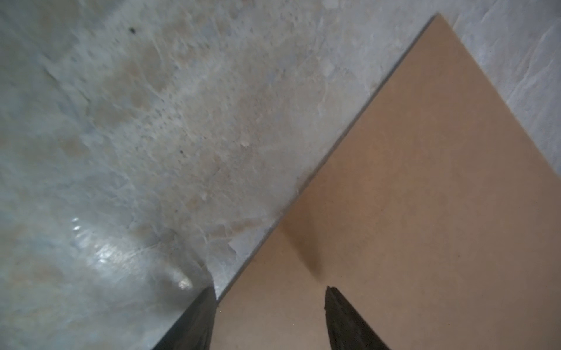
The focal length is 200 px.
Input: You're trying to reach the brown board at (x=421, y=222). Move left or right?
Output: Going by the photo, right.
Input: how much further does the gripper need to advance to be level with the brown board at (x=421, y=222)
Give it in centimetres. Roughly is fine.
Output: About 4 centimetres.
